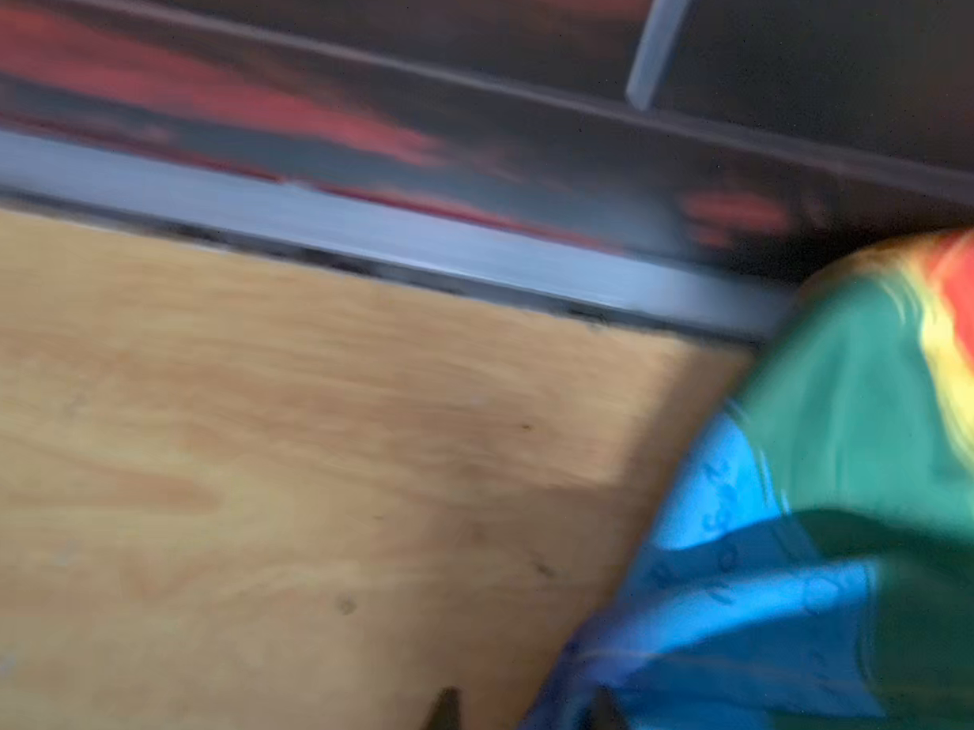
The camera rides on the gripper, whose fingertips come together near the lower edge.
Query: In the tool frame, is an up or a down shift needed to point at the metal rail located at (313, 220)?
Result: up
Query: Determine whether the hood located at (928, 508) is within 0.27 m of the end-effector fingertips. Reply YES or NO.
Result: YES
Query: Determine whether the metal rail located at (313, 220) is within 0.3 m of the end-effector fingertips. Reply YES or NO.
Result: YES
